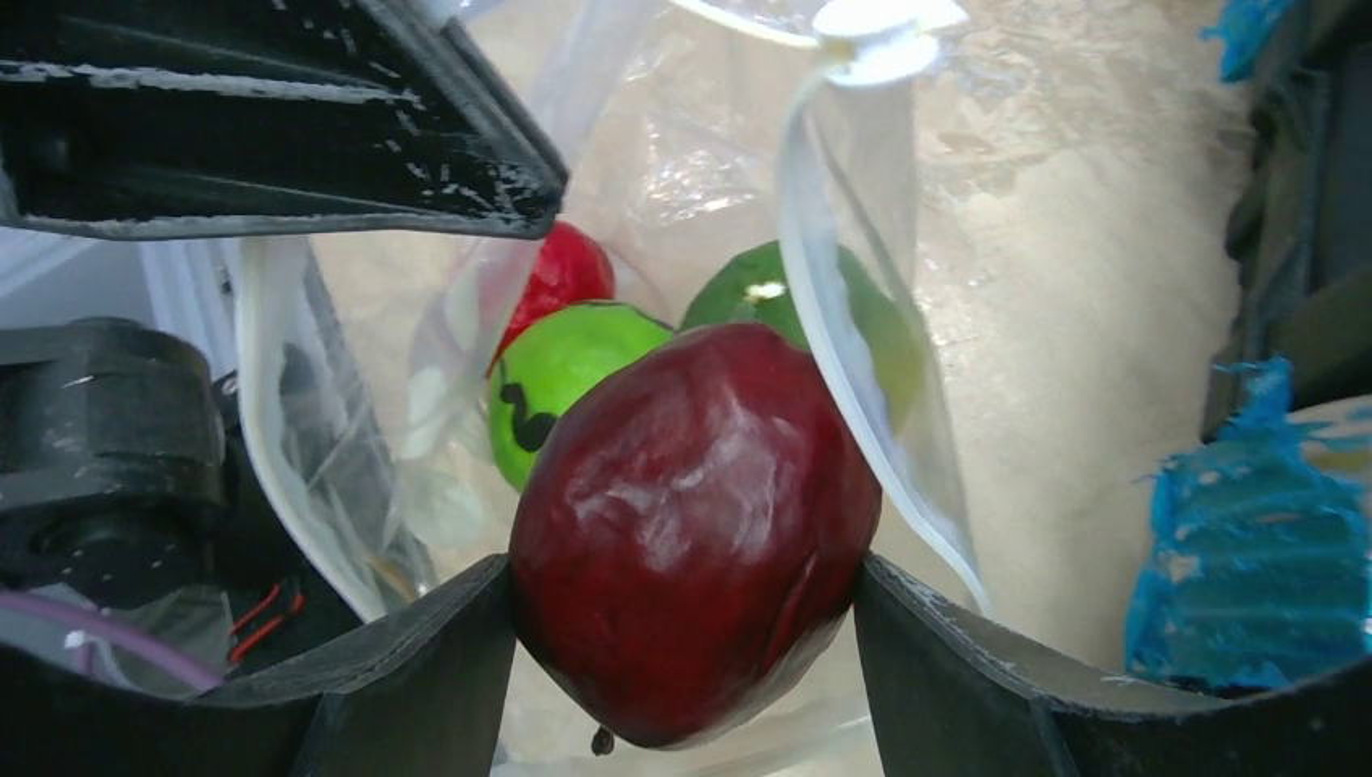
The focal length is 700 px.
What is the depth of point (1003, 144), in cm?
34.8
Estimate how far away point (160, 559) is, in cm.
24.0
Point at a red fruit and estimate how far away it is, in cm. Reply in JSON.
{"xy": [698, 513], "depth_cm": 12.0}
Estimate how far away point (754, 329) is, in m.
0.135
